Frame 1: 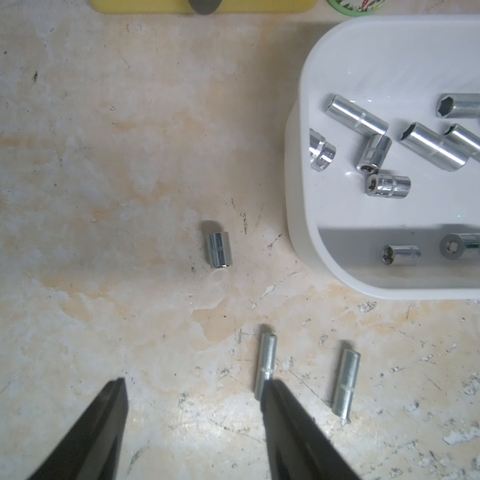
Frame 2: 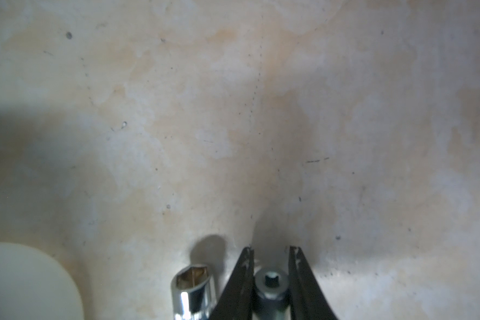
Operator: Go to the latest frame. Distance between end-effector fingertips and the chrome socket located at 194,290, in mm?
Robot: 36 mm
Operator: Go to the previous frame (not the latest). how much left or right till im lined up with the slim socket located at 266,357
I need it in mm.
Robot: 49 mm right
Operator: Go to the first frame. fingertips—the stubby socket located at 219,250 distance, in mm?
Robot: 119 mm
